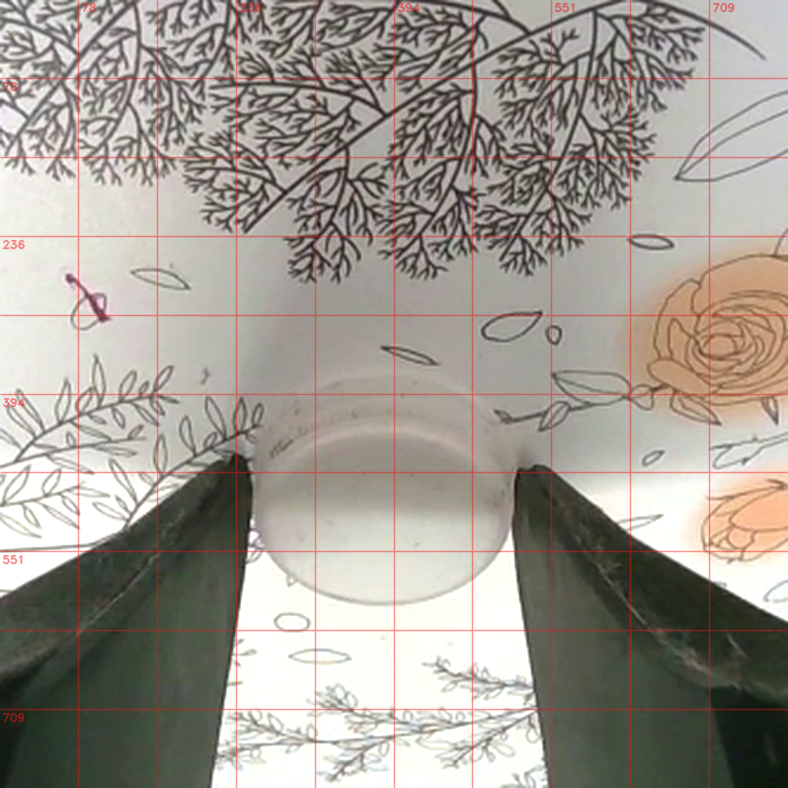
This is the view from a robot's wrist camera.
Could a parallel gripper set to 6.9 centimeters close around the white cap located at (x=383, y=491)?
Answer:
Yes
